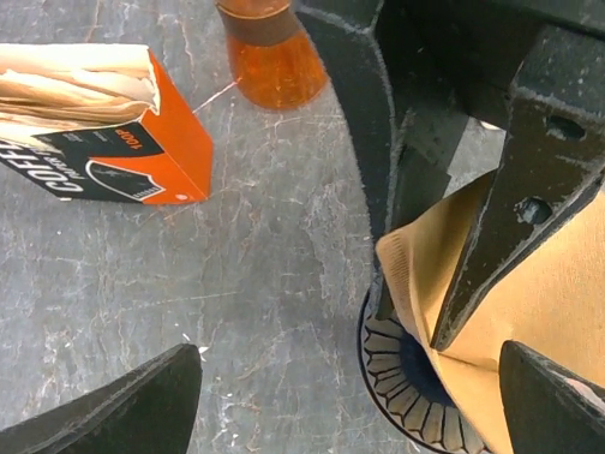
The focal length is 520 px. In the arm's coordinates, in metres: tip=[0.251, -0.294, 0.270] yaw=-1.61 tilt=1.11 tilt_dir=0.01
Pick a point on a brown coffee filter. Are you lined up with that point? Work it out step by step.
Brown coffee filter: pixel (583, 303)
Going straight down, the gripper lands at: (381, 389)
Offset right in the image ~ 0.078 m
Offset up in the image ~ 0.019 m
Image right, in the arm's axes = (cos(yaw), sin(yaw)) = (cos(-1.61), sin(-1.61)) = (-0.039, -0.999)
Image up, in the arm's axes = (-sin(yaw), cos(yaw)) = (0.999, -0.039)
Move = offset right * image right + offset up * image up = 0.078 * (-0.039, -0.999) + 0.019 * (0.999, -0.039) = (0.016, -0.079) m
Target = tip + move = (0.251, -0.294) + (0.016, -0.079) = (0.267, -0.373) m
Length of the move = sqrt(0.016**2 + (-0.079)**2) = 0.081 m
Lined up (within 0.02 m)? 0.081 >= 0.02, so no
